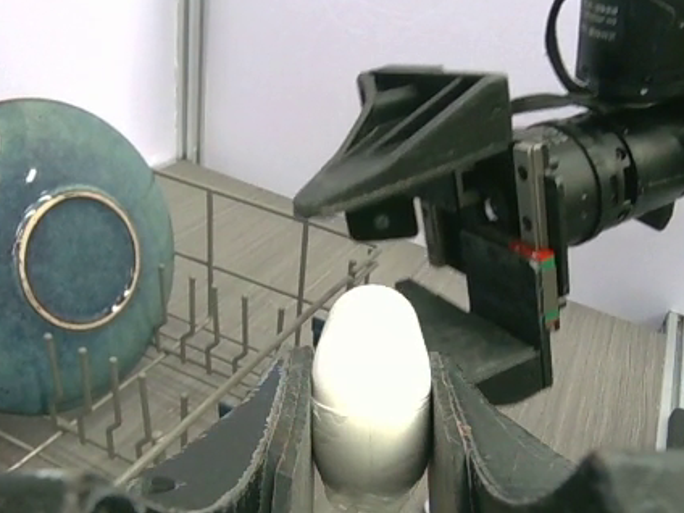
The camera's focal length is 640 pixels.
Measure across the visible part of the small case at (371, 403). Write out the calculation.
Physical size ≈ 4.7 cm
Opposite edges: (371, 284), (371, 510)
Size in pixels = 510 - 284 = 226 px
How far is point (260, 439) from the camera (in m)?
0.09
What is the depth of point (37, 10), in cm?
67.1
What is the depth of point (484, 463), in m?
0.08
